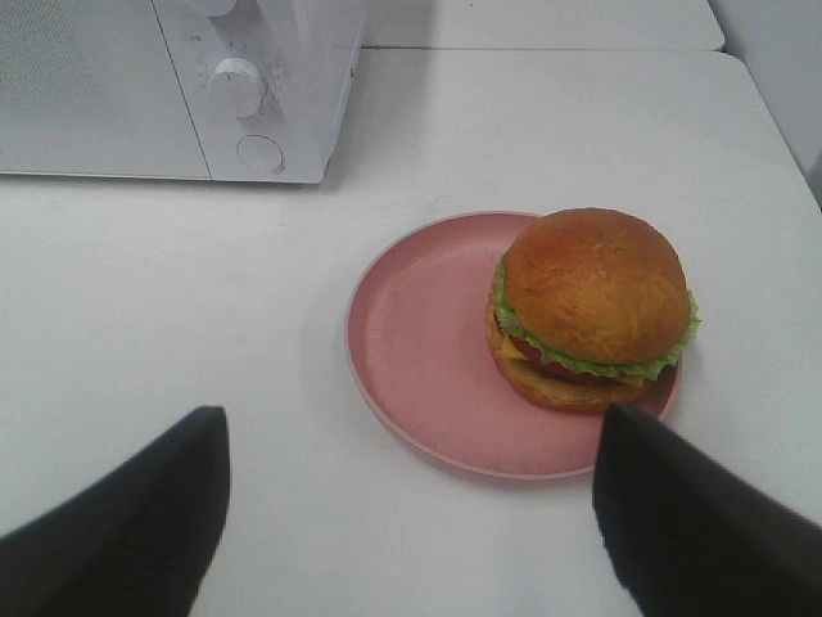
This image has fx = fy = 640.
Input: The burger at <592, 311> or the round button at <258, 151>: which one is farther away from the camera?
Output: the round button
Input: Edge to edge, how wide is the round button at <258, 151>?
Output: 0.035 m
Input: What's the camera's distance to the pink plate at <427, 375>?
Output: 0.415 m
